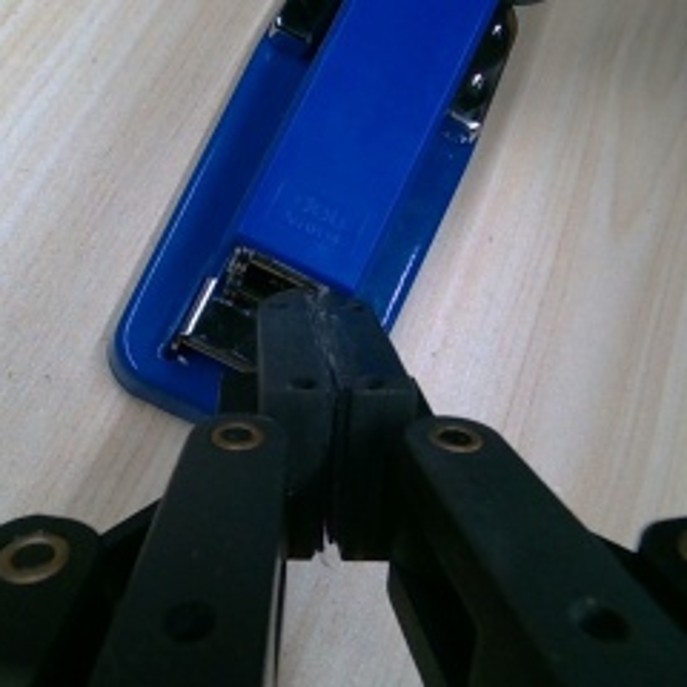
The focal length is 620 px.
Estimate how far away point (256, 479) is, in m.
0.07
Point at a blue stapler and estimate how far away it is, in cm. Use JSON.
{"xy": [316, 193], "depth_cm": 12.2}
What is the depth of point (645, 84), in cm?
18.0
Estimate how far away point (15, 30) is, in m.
0.14
